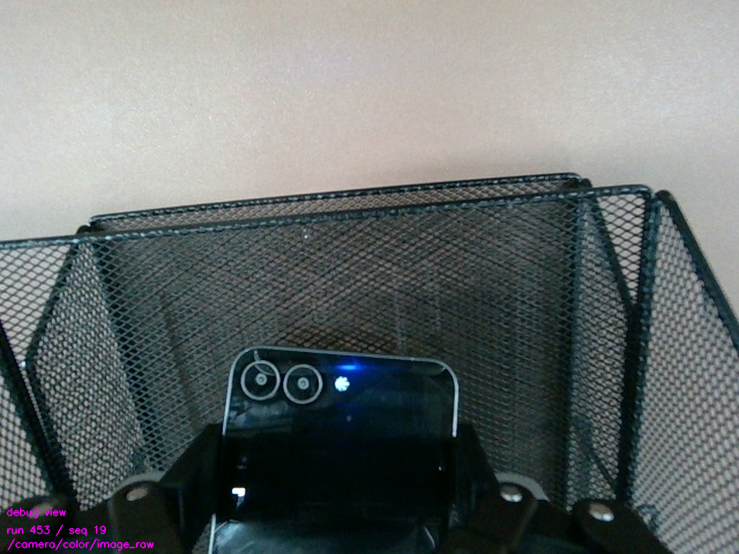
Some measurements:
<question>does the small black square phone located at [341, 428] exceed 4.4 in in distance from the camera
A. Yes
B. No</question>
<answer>A.</answer>
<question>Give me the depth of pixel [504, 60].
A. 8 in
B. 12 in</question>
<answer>A.</answer>
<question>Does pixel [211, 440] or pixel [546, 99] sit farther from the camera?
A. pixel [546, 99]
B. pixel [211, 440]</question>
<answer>A.</answer>
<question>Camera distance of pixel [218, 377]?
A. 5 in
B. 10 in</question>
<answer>B.</answer>
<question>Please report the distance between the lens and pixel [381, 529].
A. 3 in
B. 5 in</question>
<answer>B.</answer>
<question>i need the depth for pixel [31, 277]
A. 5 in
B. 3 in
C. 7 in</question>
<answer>C.</answer>
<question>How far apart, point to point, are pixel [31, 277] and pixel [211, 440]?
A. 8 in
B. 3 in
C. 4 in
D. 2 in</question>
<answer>C.</answer>
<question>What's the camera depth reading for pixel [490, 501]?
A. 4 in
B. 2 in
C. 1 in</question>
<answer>A.</answer>
